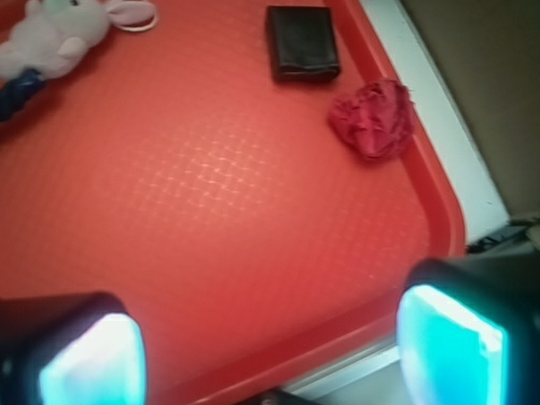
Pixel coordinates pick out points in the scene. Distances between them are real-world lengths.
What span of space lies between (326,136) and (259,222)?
7.3 centimetres

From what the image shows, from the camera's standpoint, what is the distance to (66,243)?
21.6 cm

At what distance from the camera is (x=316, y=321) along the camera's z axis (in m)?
0.223

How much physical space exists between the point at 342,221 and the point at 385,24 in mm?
152

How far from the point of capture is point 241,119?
23.5cm

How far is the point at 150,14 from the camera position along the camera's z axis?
0.765 feet

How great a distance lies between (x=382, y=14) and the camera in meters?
0.256

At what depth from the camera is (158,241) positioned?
220mm

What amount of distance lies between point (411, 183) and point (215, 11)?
182mm

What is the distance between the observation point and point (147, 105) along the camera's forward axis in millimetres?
231

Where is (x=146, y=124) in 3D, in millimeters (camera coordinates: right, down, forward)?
(-81, -51, 229)

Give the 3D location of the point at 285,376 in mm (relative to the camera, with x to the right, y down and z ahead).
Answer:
(9, 100, 204)

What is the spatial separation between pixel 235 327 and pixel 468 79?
0.225 metres

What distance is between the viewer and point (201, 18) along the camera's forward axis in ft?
0.792

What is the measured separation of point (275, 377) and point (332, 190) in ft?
0.388

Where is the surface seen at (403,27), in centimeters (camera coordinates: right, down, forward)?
(10.0, -13.1, 25.6)

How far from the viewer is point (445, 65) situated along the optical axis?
0.245 metres

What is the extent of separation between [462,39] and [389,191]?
0.369 ft
